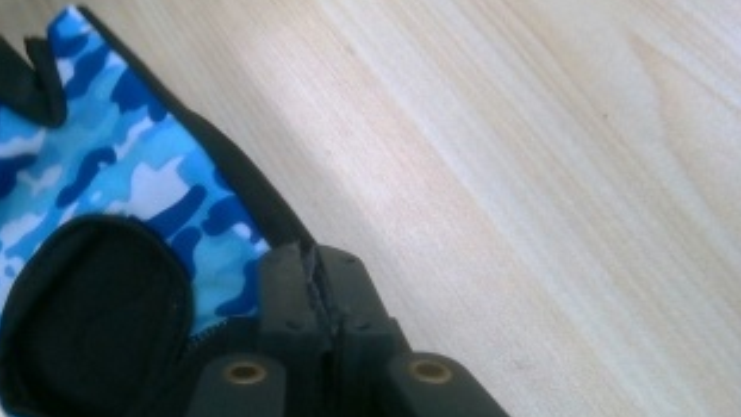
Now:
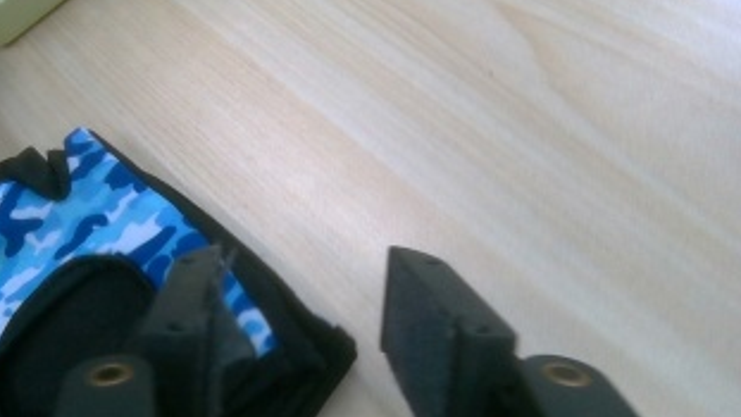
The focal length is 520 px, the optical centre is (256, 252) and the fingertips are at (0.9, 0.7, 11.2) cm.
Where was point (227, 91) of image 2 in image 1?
[317, 73]
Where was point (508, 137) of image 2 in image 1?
[607, 191]
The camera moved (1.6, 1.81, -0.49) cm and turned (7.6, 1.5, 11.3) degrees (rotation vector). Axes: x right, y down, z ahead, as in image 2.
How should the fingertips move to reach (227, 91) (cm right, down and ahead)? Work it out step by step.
Match in image 1: (317, 73)
Lens distortion: small
With the camera's turn undone = (317, 73) rotated by (-7.6, -1.5, -11.3) degrees = (273, 140)
Disparity in y = 140 − 91 = 49 px
Pixels from centre = 140 − 252 = -112 px
Depth = (focal length × move down − pixels from centre × move ahead) / disparity = (520 × 1.81 − (-112) × (-0.49)) / 49 = (941.2 − 54.88) / 49 = 886.32 / 49 = 18.1 cm
Right of the camera = (x − centre x) × depth / focal length = (227 − 256) × 18.1 / 520 = -1.0 cm
Down from the camera = (y − centre y) × depth / focal length = (91 − 252) × 18.1 / 520 = -5.6 cm
From the fingertips = (right, down, depth) − fingertips = (-1.0, -5.6, 18.1) − (0.9, 0.7, 11.2) = (-1.9, -6.3, 6.9) cm
Between the fingers? no
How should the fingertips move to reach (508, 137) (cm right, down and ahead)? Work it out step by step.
Match in image 1: (607, 191)
Lens distortion: small
With the camera's turn undone = (607, 191) rotated by (-7.6, -1.5, -11.3) degrees = (571, 196)
Disparity in x = 571 − 508 = 63 px
Pixels from centre = 571 − 256 = 315 px
Depth = (focal length × move right − pixels from centre × move ahead) / disparity = (520 × 1.6 − 315 × (-0.49)) / 63 = (832 − (-154.35)) / 63 = 986.35 / 63 = 15.7 cm
Right of the camera = (x − centre x) × depth / focal length = (508 − 256) × 15.7 / 520 = 7.6 cm
Down from the camera = (y − centre y) × depth / focal length = (137 − 252) × 15.7 / 520 = -3.5 cm
From the fingertips = (right, down, depth) − fingertips = (7.6, -3.5, 15.7) − (0.9, 0.7, 11.2) = (6.7, -4.2, 4.5) cm
Between the fingers? no
